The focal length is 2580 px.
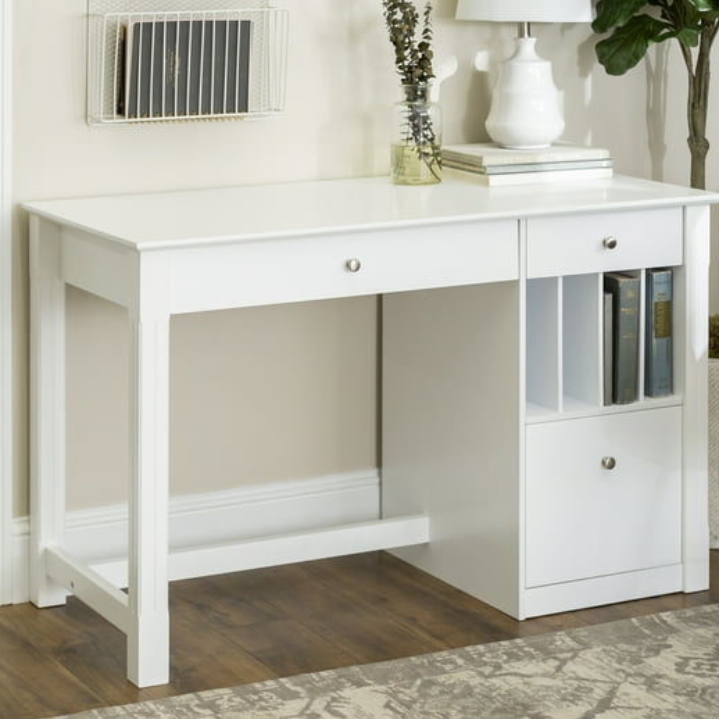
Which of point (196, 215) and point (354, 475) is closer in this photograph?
point (196, 215)

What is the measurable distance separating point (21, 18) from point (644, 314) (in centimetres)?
131

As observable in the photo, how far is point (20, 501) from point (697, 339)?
1369 mm

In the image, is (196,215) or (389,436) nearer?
(196,215)

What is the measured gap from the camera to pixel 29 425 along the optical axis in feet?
16.6

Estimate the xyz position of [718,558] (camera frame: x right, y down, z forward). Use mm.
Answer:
(763, 424, 5493)

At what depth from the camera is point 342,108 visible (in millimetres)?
5357

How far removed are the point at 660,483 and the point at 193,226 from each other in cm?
121

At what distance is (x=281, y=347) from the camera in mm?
5430

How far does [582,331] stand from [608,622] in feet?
1.83

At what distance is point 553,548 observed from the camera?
4.94 m

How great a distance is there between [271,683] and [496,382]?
843 millimetres

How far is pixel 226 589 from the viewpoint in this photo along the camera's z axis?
5216mm

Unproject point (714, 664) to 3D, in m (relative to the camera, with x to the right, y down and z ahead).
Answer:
(0.62, 0.53, 4.52)

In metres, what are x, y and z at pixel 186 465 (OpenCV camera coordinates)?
(-0.36, 0.22, 5.35)

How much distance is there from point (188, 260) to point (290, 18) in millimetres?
1107

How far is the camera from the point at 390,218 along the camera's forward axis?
4540mm

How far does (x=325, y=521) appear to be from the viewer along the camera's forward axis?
18.3 feet

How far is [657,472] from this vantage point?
16.6 feet

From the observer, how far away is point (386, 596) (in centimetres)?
516

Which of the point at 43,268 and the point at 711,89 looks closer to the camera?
the point at 43,268
